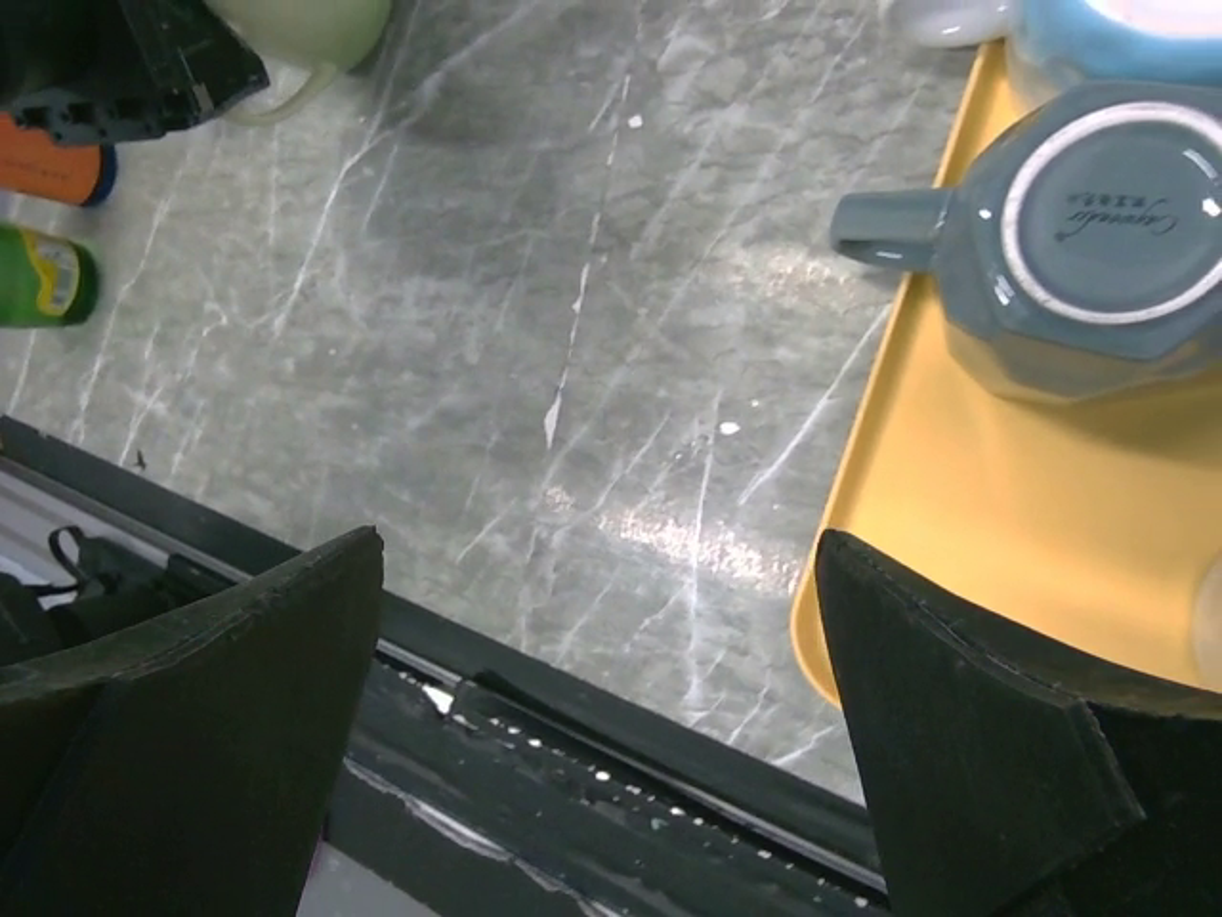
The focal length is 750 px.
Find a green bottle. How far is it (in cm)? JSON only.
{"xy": [39, 277], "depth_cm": 47.6}
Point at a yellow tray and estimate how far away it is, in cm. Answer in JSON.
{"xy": [955, 478], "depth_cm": 27.9}
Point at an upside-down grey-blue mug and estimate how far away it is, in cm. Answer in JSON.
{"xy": [1089, 211], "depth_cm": 16.2}
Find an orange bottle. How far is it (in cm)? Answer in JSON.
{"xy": [58, 163], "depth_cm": 46.7}
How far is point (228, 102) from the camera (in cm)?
32.0
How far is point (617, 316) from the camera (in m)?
0.340
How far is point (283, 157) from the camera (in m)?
0.428
